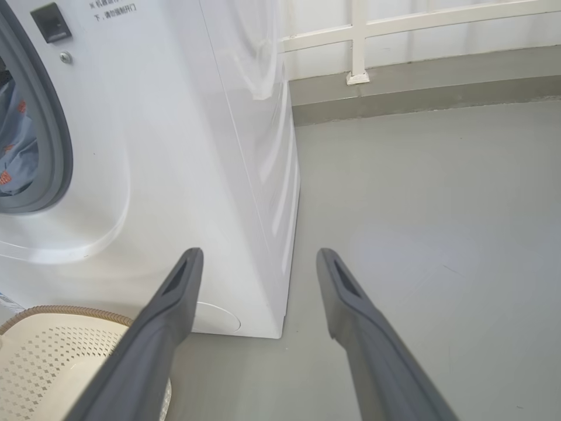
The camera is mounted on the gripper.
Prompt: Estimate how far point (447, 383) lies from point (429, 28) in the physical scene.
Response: 907 mm.

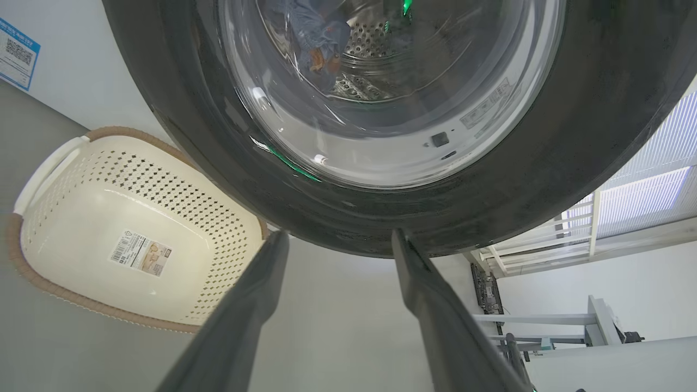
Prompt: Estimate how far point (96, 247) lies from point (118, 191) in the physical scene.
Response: 87 mm.

